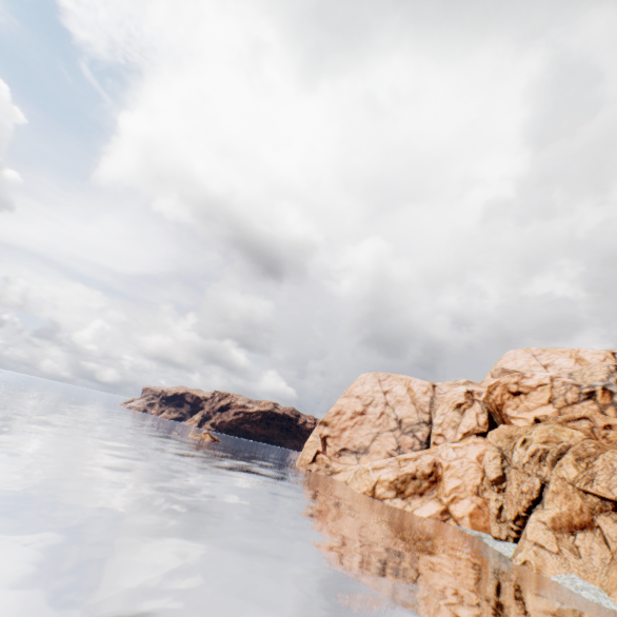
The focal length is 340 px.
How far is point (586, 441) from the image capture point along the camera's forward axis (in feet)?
129

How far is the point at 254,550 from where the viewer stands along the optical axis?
20.9 m

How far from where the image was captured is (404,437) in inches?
3055

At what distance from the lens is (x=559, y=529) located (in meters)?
32.5

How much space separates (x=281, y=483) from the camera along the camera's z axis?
47105 millimetres

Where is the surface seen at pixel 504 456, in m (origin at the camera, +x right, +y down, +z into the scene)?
(25.11, 18.99, 42.11)

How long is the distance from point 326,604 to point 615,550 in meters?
30.9

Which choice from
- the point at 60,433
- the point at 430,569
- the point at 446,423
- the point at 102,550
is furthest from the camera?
the point at 446,423

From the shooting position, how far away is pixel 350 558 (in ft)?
75.8

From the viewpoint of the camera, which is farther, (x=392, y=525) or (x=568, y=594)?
(x=392, y=525)

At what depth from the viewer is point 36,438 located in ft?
131

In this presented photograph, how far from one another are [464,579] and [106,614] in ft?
78.3

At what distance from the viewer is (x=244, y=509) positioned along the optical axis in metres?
29.7

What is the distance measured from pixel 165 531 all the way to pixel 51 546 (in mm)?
6402

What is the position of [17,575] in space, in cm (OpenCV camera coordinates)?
(-1116, 1030, 1309)

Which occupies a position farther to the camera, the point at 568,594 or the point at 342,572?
the point at 568,594

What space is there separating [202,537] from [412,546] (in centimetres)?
1930

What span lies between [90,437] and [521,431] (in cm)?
6158

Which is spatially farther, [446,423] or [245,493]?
[446,423]

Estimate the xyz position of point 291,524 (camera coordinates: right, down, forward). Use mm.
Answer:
(-1398, 18222, 28048)

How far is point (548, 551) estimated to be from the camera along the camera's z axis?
3151 centimetres

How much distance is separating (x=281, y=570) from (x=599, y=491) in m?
34.3

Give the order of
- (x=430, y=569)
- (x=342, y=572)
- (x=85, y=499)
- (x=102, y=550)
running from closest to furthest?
1. (x=102, y=550)
2. (x=342, y=572)
3. (x=85, y=499)
4. (x=430, y=569)
